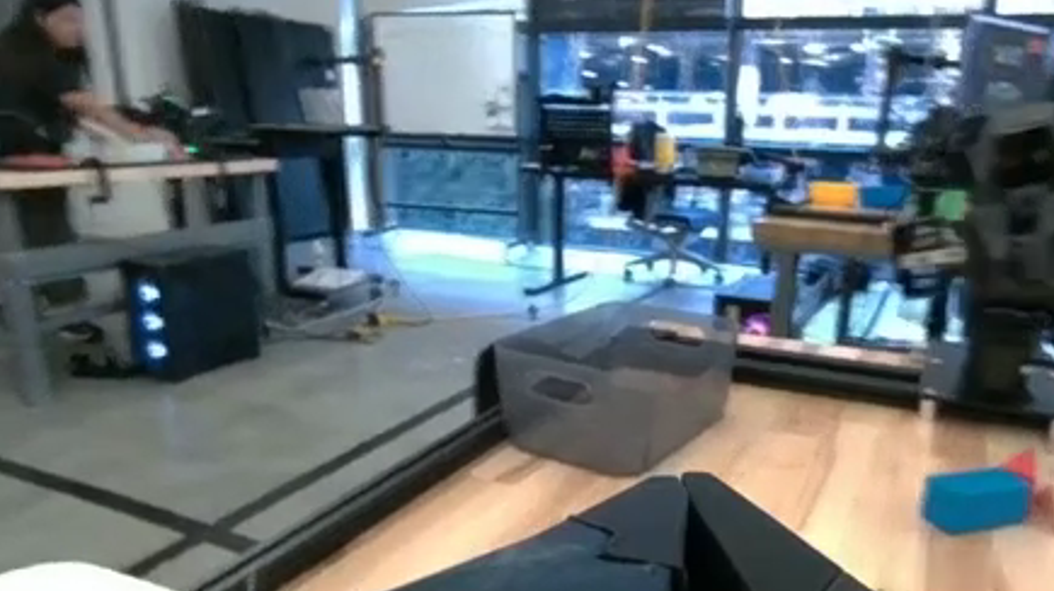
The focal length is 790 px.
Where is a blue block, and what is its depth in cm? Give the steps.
Position in the image: (975, 500)
Opposite edges: (921, 507), (1030, 495)
Apparent span = √((1030 − 921)² + (507 − 495)²) = 110 px
Real span ≈ 7.4 cm
Depth = focal length × real span ÷ apparent span = 790 × 7.4 ÷ 110 = 53.1 cm
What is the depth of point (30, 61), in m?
2.99
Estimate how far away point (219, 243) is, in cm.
343.8
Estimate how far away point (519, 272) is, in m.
5.24
